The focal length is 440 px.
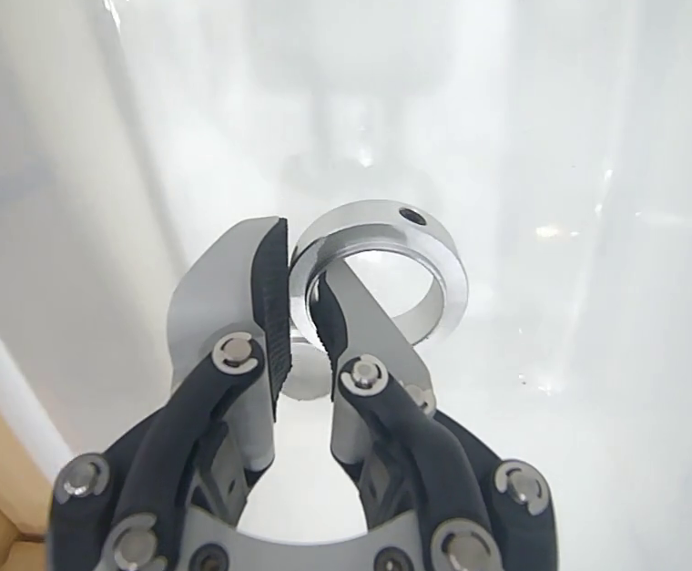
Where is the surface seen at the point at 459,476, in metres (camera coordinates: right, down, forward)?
(0.018, 0.031, 0.073)

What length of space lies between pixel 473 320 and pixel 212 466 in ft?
0.49

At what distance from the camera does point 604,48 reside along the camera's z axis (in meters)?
0.14

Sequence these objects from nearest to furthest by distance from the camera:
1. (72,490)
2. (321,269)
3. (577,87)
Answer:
(72,490) → (321,269) → (577,87)

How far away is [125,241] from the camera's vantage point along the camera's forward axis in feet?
0.62

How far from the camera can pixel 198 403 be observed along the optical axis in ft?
0.26

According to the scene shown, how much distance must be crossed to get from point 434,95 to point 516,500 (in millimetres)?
127

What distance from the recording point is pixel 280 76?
5.87 inches

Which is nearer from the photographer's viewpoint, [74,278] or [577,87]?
[577,87]

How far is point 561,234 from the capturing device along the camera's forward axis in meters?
0.18

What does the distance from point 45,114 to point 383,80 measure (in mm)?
135

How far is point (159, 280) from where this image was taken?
0.660ft

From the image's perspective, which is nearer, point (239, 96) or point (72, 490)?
point (72, 490)

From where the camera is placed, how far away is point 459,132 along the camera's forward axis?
15.8 centimetres

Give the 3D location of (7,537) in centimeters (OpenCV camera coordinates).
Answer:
(-28.8, 21.8, 34.1)

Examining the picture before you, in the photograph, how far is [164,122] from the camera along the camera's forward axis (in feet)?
0.52

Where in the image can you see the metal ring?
[369,224]

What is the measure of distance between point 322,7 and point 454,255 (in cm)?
9.2
